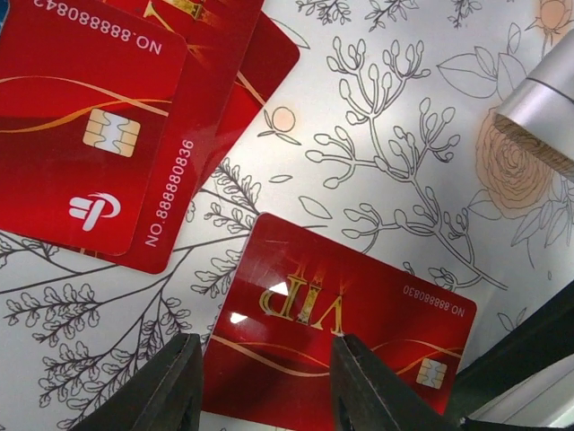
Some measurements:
i need the depth for the red VIP card seen at (x=336, y=314)
Answer in centimeters. Round it.
11 centimeters

Depth order question: does the point at (x=25, y=181) come after the white cloth seen at (x=381, y=135) going away from the camera? Yes or no?
no

What's the depth to the point at (x=339, y=43), in centimeters? Round it.
11 centimeters

I need to know which of the point at (x=189, y=389) and the point at (x=317, y=361) is farther from the camera.
the point at (x=317, y=361)

What's the camera's distance to the point at (x=114, y=153), in centimeters? Round it.
9 centimeters

distance camera the point at (x=457, y=310)
Answer in centimeters. Round it.
13 centimeters

So how far away from us is the point at (x=86, y=323) in this picture, in centimeters? Round it.
9 centimeters

The red VIP card seen at (x=336, y=314) is how far from the white cloth seen at (x=381, y=135), in centimeters? Round it.
5 centimeters

